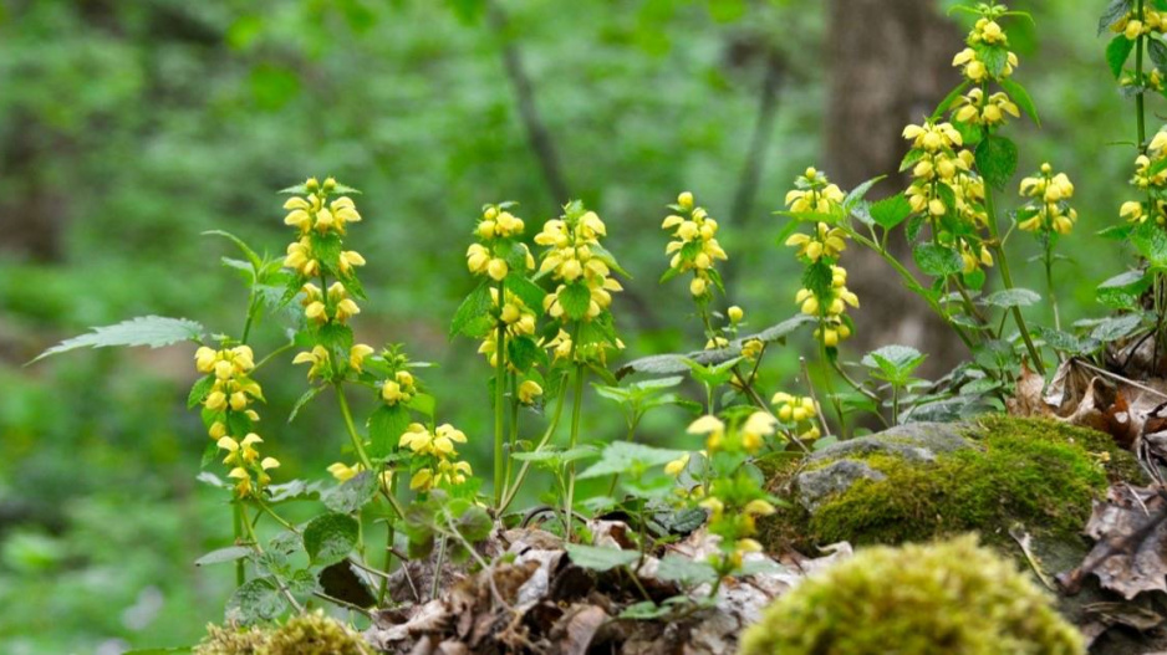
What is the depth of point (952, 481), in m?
1.515
